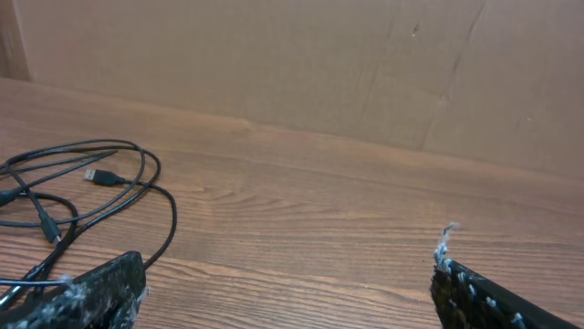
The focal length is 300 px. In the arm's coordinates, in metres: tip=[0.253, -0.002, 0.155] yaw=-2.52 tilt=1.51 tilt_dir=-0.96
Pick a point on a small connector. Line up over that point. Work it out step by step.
Small connector: pixel (102, 177)
Where the gripper would land: below the image
Gap right in the image ≈ -0.208 m
Gap up in the image ≈ 0.240 m
Image right, in the arm's axes = (cos(yaw), sin(yaw)) = (cos(-2.52), sin(-2.52)) = (-0.813, -0.582)
Image up, in the arm's axes = (-sin(yaw), cos(yaw)) = (0.582, -0.813)
Move = gap right × image right + gap up × image up = -0.208 × (-0.813, -0.582) + 0.240 × (0.582, -0.813) = (0.309, -0.074) m
New position = tip + move = (0.253, -0.002) + (0.309, -0.074) = (0.562, -0.076) m
Length of the move = √(0.309² + (-0.074)²) = 0.318 m
Already lined up (within 0.02 m)? 0.318 ≥ 0.02, so no
